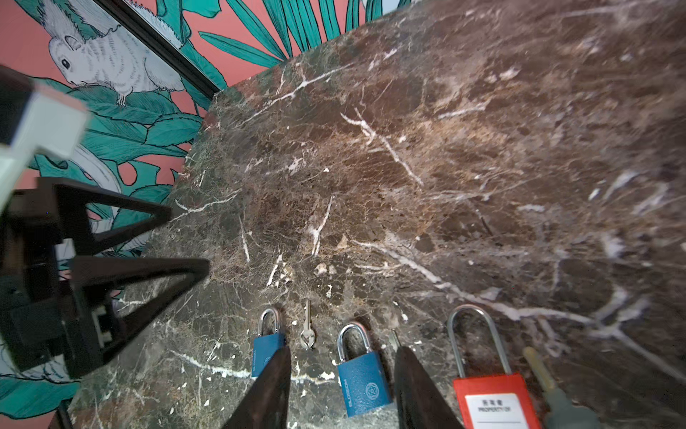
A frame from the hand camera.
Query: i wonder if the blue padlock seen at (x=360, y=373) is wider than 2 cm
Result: Yes.
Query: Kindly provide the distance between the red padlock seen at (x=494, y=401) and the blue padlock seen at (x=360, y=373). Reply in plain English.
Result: 9.0 cm or so.
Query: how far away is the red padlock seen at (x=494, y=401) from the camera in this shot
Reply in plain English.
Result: Around 13.9 cm.
